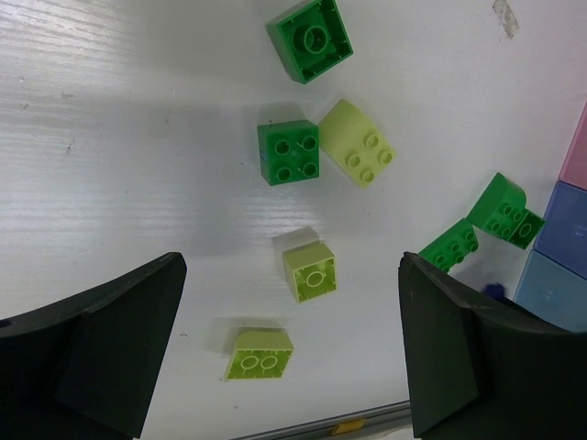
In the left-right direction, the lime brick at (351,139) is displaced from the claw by 1.6 inches right.
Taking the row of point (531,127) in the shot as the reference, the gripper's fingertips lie below it.
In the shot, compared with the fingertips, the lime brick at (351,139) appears higher.
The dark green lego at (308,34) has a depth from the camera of 7.2 inches.
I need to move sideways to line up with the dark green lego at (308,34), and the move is 0.5 inches right.
